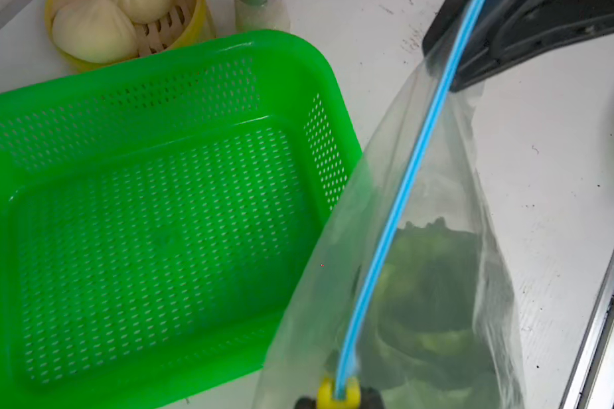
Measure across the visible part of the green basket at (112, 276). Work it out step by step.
Actual span ≈ 27.2 cm
Opposite edges: (41, 84), (161, 407)
Span in pixels = √((161 − 41)² + (407 − 84)²) = 345 px
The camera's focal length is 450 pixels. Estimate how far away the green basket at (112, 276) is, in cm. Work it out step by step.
Distance = focal length × actual span / span in pixels = 450 × 27.2 / 345 = 35.5 cm
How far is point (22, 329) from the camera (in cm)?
40.6
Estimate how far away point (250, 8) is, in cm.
45.9
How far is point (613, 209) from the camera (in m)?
0.47
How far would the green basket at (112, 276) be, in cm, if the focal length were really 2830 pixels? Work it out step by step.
Distance = focal length × actual span / span in pixels = 2830 × 27.2 / 345 = 223.1 cm
